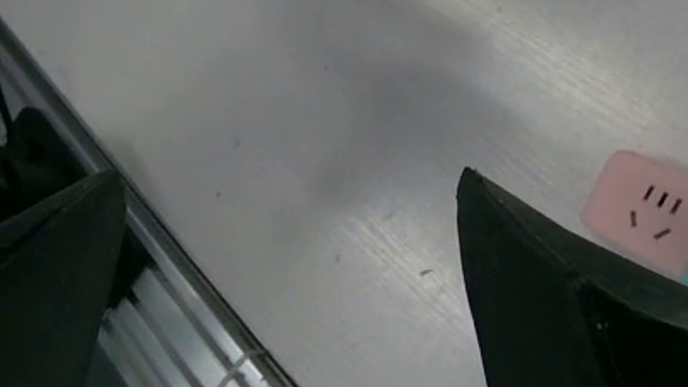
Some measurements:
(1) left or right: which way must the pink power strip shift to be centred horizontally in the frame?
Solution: left
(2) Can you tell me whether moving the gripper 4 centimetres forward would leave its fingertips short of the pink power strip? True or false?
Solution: true
